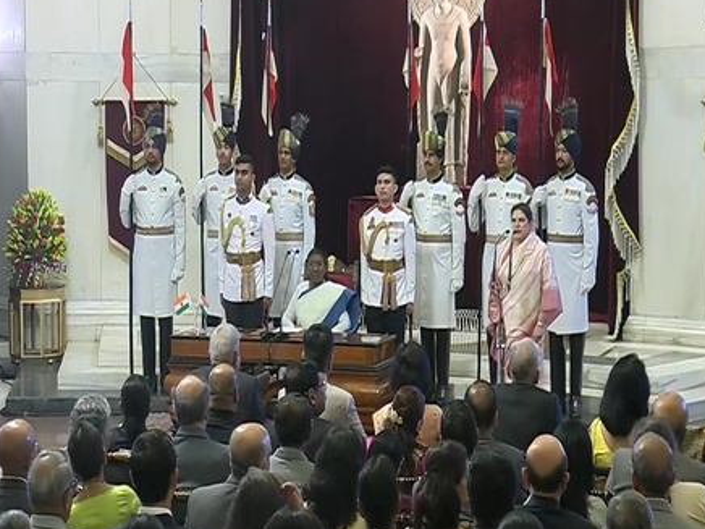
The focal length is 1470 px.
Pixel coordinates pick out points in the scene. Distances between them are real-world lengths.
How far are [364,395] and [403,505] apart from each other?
3.56m

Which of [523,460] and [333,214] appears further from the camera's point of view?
[333,214]

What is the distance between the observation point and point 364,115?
41.8 ft

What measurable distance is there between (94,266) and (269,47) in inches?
92.1

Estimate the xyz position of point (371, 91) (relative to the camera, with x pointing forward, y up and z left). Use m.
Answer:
(12.73, 1.50, -0.16)

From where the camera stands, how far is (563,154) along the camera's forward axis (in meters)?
9.41

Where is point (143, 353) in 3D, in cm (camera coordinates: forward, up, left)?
(1043, -63, 149)

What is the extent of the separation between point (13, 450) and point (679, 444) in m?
2.48

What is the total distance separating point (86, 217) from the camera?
471 inches

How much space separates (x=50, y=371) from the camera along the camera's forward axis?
422 inches

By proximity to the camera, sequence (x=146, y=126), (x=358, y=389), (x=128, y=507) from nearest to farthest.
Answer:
(x=128, y=507)
(x=358, y=389)
(x=146, y=126)

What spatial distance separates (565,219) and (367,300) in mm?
1396

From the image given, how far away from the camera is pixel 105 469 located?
5739mm

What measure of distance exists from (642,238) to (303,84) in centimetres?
316

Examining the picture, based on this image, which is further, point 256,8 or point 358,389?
point 256,8

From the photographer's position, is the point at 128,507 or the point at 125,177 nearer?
the point at 128,507

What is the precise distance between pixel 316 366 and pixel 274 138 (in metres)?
6.09

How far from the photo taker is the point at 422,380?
683cm

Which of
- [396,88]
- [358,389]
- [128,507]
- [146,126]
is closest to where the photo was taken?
[128,507]

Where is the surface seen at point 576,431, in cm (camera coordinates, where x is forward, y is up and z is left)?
(502, -57, -76)

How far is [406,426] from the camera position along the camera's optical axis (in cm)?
561

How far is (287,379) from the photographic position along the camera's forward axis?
6.03m

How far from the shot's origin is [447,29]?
12266 millimetres
